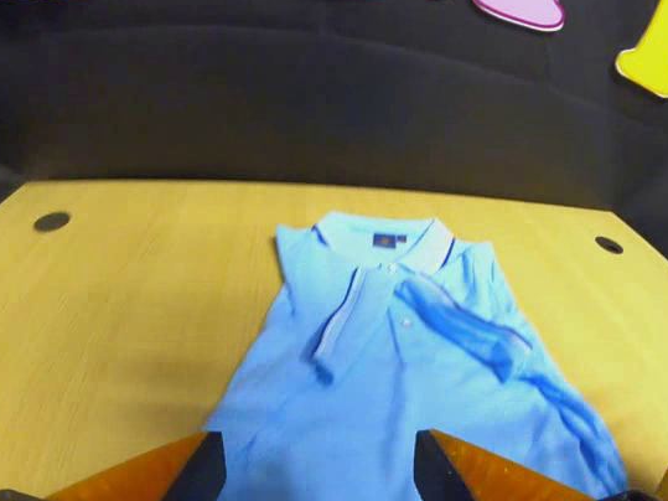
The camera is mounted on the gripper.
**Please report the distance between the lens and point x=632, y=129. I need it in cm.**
50.5 cm

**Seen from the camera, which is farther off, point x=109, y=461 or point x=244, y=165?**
point x=244, y=165

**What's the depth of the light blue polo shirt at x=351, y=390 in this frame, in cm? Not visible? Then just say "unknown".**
26.9 cm

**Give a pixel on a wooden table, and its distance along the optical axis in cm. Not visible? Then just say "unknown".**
x=27, y=340, 26.2 cm

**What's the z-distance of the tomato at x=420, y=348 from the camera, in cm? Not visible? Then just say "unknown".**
unknown

